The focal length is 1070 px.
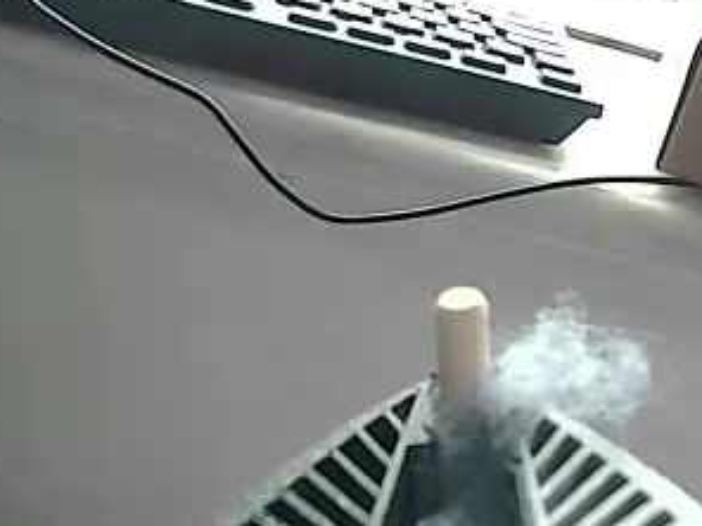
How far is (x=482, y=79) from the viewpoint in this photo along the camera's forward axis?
1.162ft

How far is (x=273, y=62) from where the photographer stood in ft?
1.165

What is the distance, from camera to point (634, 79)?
0.466 m

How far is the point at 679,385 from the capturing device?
0.421 metres

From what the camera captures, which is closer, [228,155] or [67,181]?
[228,155]

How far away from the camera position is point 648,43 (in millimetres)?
523

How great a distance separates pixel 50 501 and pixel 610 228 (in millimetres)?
291

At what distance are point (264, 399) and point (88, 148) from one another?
12.7cm

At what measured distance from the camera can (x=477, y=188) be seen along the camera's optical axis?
0.357 m

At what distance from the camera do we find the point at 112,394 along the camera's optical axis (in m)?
0.475

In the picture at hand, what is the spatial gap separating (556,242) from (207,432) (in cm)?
18.9

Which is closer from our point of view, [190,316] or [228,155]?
[228,155]

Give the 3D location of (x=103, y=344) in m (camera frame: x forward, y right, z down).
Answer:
(0.465, -0.102, 0.034)

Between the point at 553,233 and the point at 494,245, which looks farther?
the point at 494,245

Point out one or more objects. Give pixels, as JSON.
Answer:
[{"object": "held chopstick", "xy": [461, 328]}]

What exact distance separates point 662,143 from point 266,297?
0.568 feet

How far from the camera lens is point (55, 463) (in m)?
0.496

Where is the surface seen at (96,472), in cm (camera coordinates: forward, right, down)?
(49.4, -11.1, 9.3)
